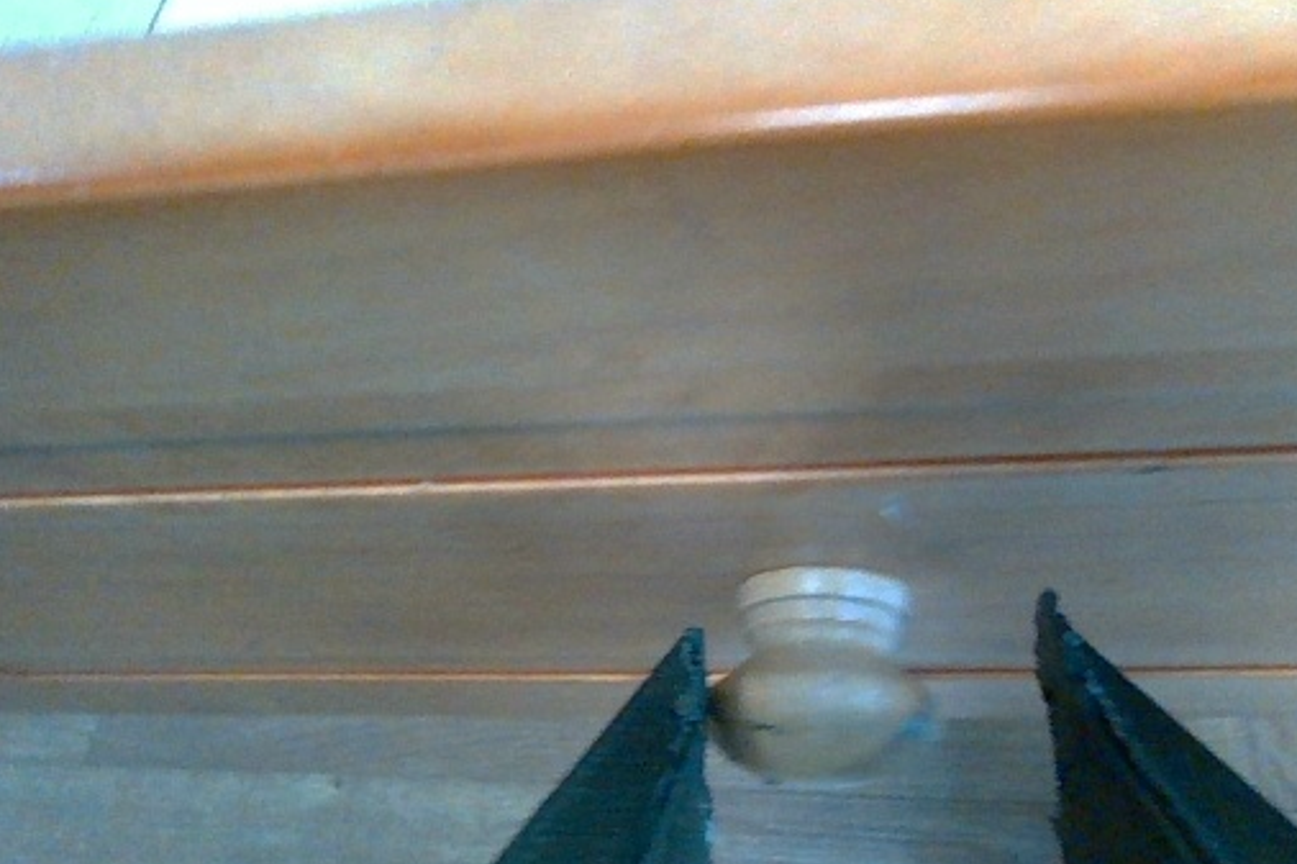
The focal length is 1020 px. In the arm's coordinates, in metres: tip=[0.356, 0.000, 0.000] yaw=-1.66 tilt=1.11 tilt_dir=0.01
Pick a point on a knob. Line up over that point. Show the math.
Knob: pixel (818, 680)
Where the gripper would land: (860, 659)
Gap right in the image: about -0.005 m
Gap up in the image: about -0.002 m
Image right, in the arm's axes = (cos(yaw), sin(yaw)) = (cos(-1.66), sin(-1.66)) = (-0.089, -0.996)
Image up, in the arm's axes = (-sin(yaw), cos(yaw)) = (0.996, -0.089)
Move = gap right * image right + gap up * image up = -0.005 * (-0.089, -0.996) + (-0.002) * (0.996, -0.089) = (-0.002, 0.005) m
New position = tip + move = (0.356, 0.000) + (-0.002, 0.005) = (0.354, 0.005) m
Length of the move = sqrt((-0.002)^2 + 0.005^2) = 0.005 m
Already lined up (within 0.02 m)? 0.005 < 0.02, so yes
